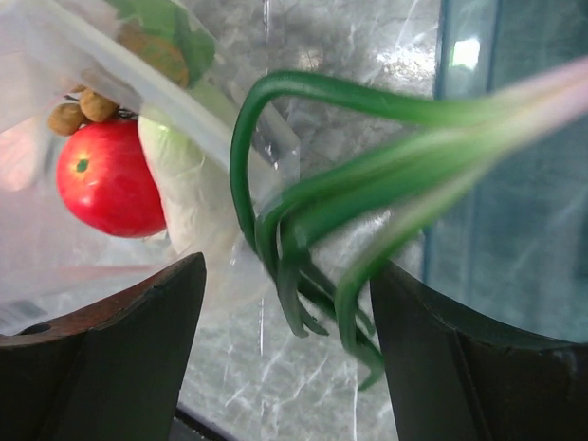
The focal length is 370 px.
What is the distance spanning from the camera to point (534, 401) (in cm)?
5.3

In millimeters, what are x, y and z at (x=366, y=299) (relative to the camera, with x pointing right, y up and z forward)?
(44, -48, 226)

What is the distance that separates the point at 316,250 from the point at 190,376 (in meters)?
0.210

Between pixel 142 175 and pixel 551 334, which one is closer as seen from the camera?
pixel 551 334

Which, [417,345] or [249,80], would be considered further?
[249,80]

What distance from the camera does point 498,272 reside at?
0.181 m

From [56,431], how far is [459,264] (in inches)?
7.02

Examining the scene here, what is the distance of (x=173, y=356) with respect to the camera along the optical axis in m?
0.117

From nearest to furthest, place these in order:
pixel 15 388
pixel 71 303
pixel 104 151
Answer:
pixel 15 388 < pixel 104 151 < pixel 71 303

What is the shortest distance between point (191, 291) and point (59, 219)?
35.8 centimetres

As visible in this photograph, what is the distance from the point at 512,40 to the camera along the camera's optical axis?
0.504 ft

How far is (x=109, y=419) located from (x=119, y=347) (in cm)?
1.5

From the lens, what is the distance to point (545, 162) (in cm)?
15.9

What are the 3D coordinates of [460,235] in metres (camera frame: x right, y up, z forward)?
(0.084, -0.008, 0.186)

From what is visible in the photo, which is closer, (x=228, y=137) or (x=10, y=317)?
(x=228, y=137)

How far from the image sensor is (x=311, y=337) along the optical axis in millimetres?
258

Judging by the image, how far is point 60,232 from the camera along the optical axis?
1.384ft

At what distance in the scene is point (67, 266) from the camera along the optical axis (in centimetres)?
43.3

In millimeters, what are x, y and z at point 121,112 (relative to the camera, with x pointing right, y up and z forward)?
(-110, 69, 237)

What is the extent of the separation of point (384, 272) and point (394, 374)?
0.107ft

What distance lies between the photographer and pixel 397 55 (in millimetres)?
180

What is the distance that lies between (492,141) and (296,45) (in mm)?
148

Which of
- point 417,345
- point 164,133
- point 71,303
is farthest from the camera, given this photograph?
point 71,303
